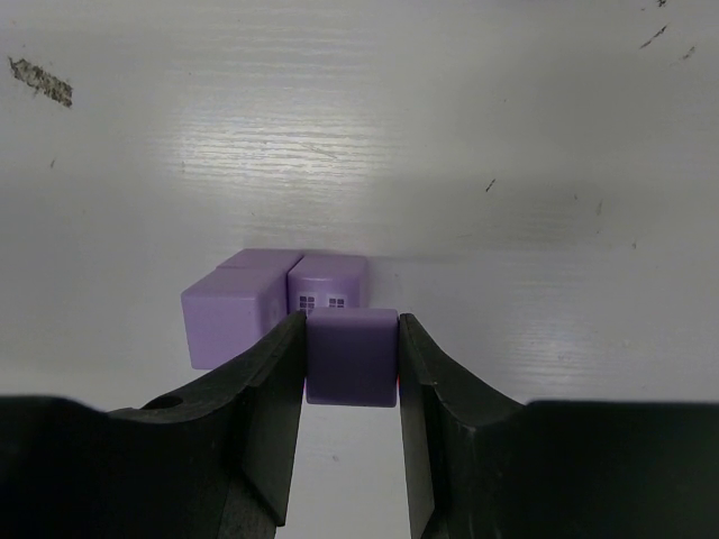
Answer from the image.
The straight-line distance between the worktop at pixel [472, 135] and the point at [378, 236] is two inches.
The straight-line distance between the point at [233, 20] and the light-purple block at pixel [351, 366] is six inches.
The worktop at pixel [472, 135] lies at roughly seven inches from the camera.
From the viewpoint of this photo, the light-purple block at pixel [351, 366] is five inches away.
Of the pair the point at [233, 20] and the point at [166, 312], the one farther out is the point at [166, 312].
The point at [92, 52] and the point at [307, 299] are six inches apart.
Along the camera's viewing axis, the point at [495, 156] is seven inches out.
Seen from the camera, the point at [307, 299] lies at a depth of seven inches.
